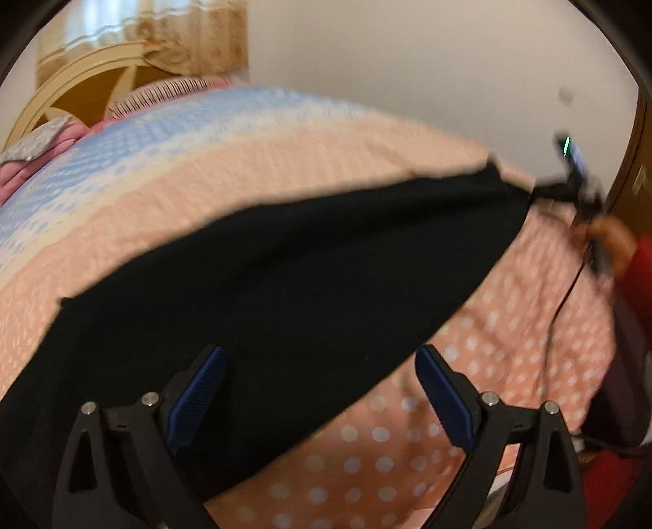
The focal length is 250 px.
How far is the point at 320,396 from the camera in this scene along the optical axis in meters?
0.12

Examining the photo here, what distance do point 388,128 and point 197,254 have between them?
1.591ft

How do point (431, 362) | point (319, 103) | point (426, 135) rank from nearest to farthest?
point (431, 362), point (426, 135), point (319, 103)

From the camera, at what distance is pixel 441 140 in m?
0.44

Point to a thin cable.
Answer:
(558, 309)

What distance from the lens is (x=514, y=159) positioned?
2.785 feet

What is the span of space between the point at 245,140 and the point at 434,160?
1.024 ft

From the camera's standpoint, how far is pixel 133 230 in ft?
0.67

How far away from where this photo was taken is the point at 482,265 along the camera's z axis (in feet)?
0.61

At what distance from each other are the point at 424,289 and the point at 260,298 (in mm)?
110

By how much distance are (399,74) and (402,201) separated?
1397 mm

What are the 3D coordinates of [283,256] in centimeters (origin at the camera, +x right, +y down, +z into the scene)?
(-2.4, -1.5, 17.0)

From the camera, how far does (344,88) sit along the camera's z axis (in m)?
1.28

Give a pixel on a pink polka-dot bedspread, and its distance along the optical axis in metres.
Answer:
(509, 326), 0.152 metres

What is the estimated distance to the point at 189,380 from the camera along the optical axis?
0.264 feet

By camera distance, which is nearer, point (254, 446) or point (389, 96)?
point (254, 446)

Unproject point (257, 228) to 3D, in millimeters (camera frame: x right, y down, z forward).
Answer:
(-44, -36, 175)

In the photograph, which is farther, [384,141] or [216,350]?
[384,141]

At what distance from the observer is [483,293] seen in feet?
0.56
